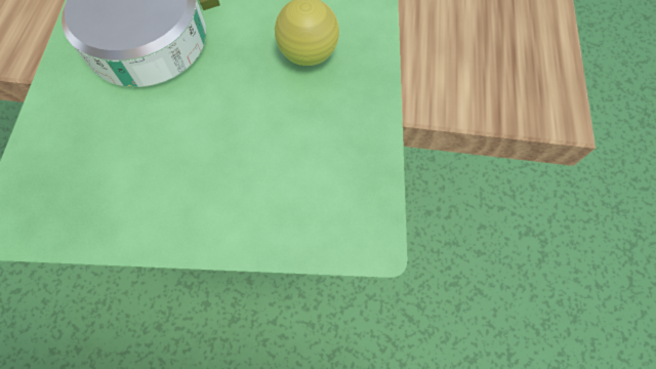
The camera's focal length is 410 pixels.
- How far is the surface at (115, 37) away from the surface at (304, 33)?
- 0.116 m
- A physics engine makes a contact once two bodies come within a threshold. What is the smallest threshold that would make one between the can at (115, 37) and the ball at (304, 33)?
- 0.052 m
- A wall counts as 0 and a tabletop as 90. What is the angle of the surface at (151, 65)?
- 0°
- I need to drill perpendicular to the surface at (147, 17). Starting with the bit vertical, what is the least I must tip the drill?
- 0°
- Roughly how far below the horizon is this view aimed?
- 67°
